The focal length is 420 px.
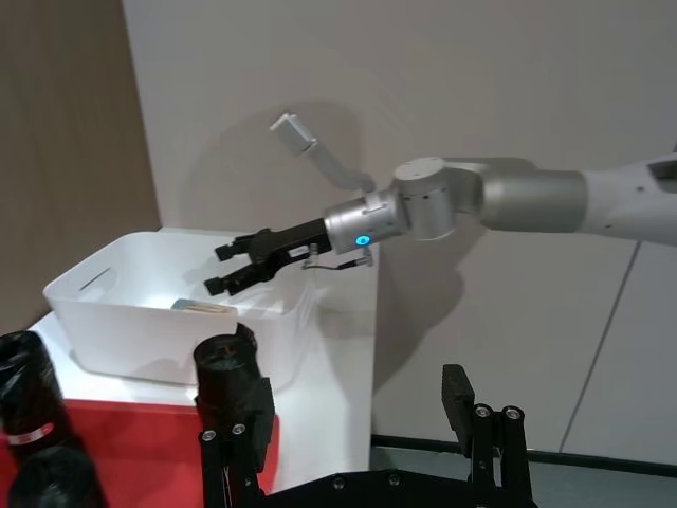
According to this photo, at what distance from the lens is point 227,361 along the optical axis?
0.302m

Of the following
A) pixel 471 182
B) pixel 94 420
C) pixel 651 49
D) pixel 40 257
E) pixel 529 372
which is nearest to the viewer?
pixel 94 420

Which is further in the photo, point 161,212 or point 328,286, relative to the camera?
point 161,212

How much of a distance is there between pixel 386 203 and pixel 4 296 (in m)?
0.522

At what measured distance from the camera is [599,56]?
711 mm

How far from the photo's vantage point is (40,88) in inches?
23.03

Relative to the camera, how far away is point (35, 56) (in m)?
0.571

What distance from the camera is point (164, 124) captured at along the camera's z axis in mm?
836

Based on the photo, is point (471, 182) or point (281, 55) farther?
point (281, 55)

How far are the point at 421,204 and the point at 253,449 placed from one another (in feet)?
1.107

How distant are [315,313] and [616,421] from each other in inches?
35.30

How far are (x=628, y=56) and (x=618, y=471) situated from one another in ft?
3.435

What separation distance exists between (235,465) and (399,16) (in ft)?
2.475

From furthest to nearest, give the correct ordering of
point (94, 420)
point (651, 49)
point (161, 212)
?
point (161, 212) → point (651, 49) → point (94, 420)

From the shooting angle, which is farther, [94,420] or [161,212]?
[161,212]

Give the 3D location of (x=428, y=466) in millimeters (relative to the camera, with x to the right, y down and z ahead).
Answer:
(229, 564, 1073)

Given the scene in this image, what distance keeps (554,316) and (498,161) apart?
0.388m

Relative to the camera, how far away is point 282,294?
2.108 feet

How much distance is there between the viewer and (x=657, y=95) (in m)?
0.726

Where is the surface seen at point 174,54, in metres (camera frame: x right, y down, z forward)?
(-0.313, -0.364, 0.778)

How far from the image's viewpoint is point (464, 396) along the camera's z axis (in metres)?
0.163

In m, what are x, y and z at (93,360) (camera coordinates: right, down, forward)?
(-0.297, 0.135, 0.498)

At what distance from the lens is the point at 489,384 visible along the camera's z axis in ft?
3.350
